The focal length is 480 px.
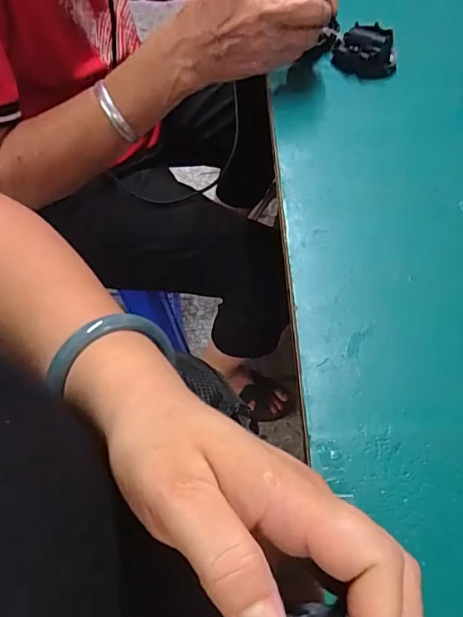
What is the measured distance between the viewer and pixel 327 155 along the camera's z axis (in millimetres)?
431

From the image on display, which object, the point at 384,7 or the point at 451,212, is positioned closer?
the point at 451,212

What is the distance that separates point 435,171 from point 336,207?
0.095 metres

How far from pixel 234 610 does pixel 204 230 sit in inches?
22.13

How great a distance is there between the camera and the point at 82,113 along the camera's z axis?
47.6 centimetres

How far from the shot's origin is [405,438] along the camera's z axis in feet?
0.979

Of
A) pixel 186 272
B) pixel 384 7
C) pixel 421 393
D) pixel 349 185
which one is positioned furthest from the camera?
pixel 186 272

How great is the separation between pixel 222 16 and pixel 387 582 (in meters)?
0.438

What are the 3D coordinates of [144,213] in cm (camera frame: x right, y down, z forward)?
(-11.1, -11.8, 65.6)

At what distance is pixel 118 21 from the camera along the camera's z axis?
2.061 ft

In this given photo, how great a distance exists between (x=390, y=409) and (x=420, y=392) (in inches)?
1.03

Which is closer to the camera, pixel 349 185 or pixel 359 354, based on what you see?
pixel 359 354

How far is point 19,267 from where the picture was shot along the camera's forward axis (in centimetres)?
26.5

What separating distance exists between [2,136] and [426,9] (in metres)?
0.436

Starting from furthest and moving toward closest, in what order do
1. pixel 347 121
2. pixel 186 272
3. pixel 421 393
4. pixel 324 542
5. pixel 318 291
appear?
pixel 186 272 → pixel 347 121 → pixel 318 291 → pixel 421 393 → pixel 324 542

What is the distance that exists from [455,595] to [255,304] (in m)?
0.529

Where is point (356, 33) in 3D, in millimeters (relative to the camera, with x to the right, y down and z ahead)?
(119, -251, 483)

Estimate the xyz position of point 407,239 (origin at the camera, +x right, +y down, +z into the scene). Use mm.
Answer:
(141, -52, 384)

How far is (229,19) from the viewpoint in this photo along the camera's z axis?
1.411ft

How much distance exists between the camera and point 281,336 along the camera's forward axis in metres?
0.779

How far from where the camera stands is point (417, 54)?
19.35 inches

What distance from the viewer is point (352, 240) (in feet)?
1.279
